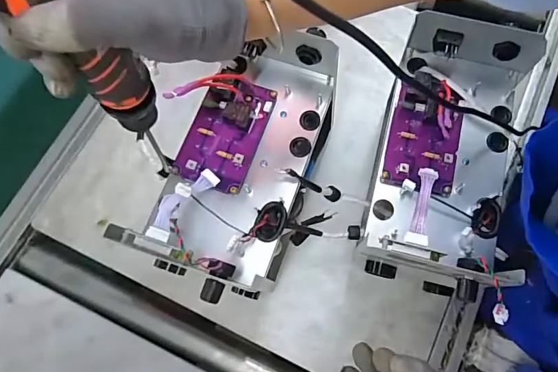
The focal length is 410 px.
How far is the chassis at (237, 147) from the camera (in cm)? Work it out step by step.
Edges: (311, 33), (208, 275)
True size: about 31.0 cm
Size in the image = sqrt((311 - 208)^2 + (275 - 33)^2) = 263 px
Distance from the camera = focal length * true size / size in the image = 410 * 31.0 / 263 = 48.3 cm
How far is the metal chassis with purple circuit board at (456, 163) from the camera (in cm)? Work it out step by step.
Edges: (480, 20), (423, 268)
True size: about 29.4 cm
Size in the image = sqrt((480 - 423)^2 + (268 - 20)^2) = 254 px
Distance from the camera = focal length * true size / size in the image = 410 * 29.4 / 254 = 47.5 cm
